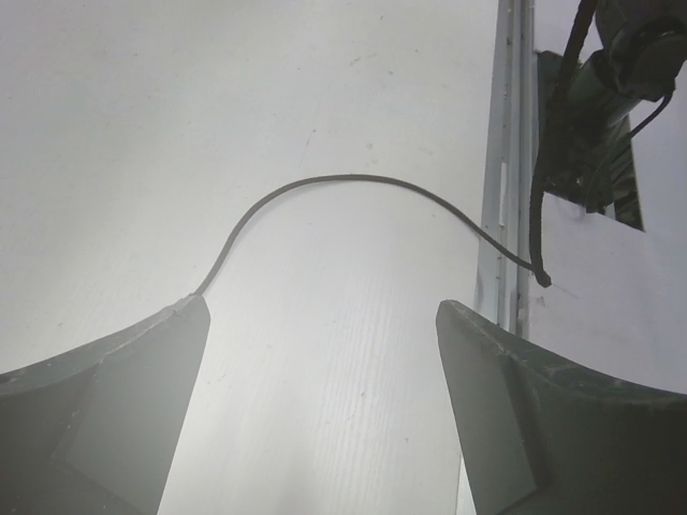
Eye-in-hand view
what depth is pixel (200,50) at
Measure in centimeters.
About 36.1 cm.
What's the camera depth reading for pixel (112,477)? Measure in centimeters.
About 8.9 cm.
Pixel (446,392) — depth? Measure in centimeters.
About 27.6 cm.
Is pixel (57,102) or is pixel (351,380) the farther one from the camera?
Pixel (57,102).
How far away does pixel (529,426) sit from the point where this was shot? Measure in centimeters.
About 7.9 cm.
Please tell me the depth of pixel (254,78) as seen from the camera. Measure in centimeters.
About 36.1 cm.
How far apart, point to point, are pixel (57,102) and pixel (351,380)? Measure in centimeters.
About 29.0 cm.
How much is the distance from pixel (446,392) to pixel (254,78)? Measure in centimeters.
About 29.4 cm.
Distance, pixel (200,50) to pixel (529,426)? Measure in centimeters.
About 38.6 cm.
